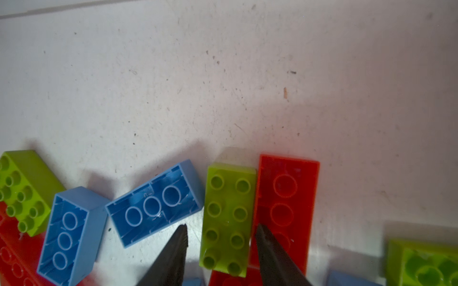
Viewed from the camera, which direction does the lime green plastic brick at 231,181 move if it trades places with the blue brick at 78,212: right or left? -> left
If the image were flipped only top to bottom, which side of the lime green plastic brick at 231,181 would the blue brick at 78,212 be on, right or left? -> left
